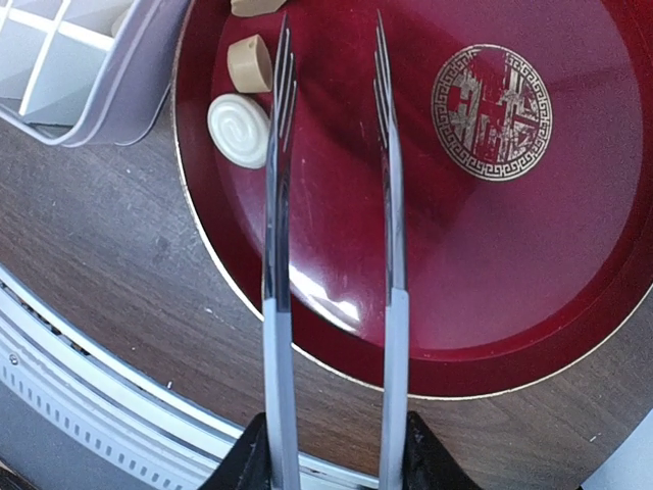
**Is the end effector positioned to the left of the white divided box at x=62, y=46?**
Nope

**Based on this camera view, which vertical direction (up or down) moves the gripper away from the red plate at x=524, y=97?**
Down

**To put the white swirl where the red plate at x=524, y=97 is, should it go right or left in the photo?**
Right

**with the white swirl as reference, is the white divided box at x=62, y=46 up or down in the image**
Up

